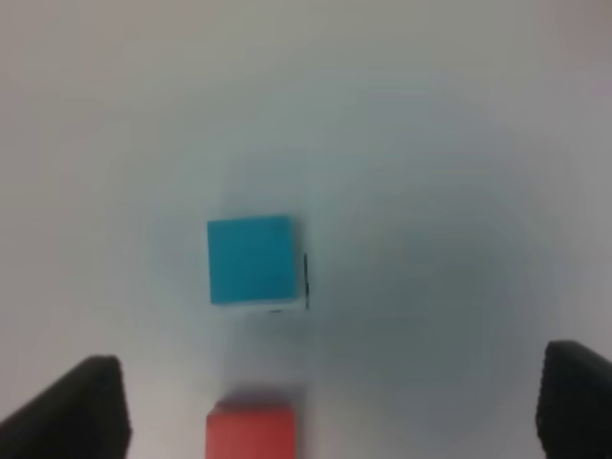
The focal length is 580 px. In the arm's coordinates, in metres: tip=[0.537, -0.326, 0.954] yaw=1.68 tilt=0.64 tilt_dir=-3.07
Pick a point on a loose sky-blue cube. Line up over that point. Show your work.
Loose sky-blue cube: at (251, 259)
Spot straight below the gripper: (290, 375)
Error right in the image ~ -0.019 m
Error up in the image ~ 0.052 m
Image right, in the arm's axes = (cos(yaw), sin(yaw)) = (cos(1.68), sin(1.68)) = (-0.109, 0.994)
Image up, in the arm's axes = (-sin(yaw), cos(yaw)) = (-0.994, -0.109)
Move = error right * image right + error up * image up = -0.019 * (-0.109, 0.994) + 0.052 * (-0.994, -0.109) = (-0.050, -0.025) m
Goal = tip + move = (0.537, -0.326) + (-0.050, -0.025) = (0.487, -0.351) m
Distance to move = sqrt((-0.050)**2 + (-0.025)**2) = 0.056 m
Already lined up (within 0.02 m)? 0.056 >= 0.02, so no
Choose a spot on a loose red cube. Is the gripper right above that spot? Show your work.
Loose red cube: at (251, 431)
Spot straight below the gripper: (290, 375)
Error right in the image ~ -0.018 m
Error up in the image ~ -0.023 m
Image right, in the arm's axes = (cos(yaw), sin(yaw)) = (cos(1.68), sin(1.68)) = (-0.109, 0.994)
Image up, in the arm's axes = (-sin(yaw), cos(yaw)) = (-0.994, -0.109)
Move = error right * image right + error up * image up = -0.018 * (-0.109, 0.994) + (-0.023) * (-0.994, -0.109) = (0.025, -0.015) m
Goal = tip + move = (0.537, -0.326) + (0.025, -0.015) = (0.562, -0.341) m
Distance to move = sqrt(0.025**2 + (-0.015)**2) = 0.029 m
Lined up (within 0.02 m)? 0.029 >= 0.02, so no
